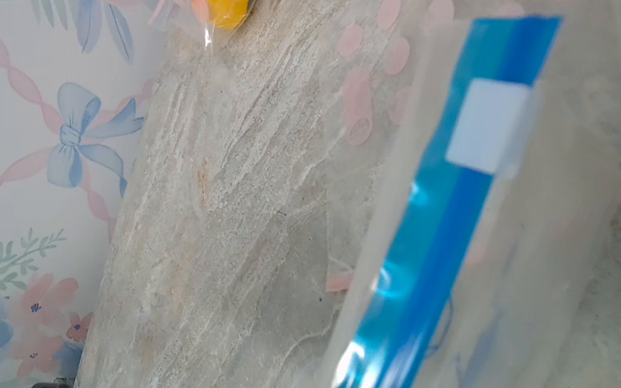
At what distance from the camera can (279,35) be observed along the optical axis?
438 millimetres

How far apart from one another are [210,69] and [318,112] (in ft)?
0.688

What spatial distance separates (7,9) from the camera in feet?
1.783

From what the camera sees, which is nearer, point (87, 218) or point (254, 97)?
point (254, 97)

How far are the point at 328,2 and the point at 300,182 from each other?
6.23 inches

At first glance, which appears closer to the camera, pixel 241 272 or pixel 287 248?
pixel 287 248

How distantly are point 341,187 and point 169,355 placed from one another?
256 mm

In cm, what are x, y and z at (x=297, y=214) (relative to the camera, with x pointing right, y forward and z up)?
(-1.3, 35.6, -1.7)

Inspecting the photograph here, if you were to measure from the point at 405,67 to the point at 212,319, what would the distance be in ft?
0.875

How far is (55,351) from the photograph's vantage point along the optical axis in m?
0.603

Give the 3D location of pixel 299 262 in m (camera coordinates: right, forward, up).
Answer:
(-0.011, 0.342, -0.052)

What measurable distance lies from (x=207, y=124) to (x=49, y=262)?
1.069 ft

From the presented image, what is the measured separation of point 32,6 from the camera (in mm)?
565

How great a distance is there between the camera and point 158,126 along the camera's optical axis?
0.576 meters

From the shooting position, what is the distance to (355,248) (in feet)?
1.013

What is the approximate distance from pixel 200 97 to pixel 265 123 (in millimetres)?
145

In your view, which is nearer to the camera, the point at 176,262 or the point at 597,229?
the point at 597,229

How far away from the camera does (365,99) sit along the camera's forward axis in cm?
33.8

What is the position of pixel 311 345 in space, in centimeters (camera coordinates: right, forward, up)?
(-0.1, 31.3, -10.5)

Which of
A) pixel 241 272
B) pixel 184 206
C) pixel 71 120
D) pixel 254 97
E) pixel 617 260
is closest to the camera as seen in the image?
pixel 617 260

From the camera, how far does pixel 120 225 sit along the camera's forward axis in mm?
588

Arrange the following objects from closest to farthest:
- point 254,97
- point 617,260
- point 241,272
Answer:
point 617,260
point 241,272
point 254,97

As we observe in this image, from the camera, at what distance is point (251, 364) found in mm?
348
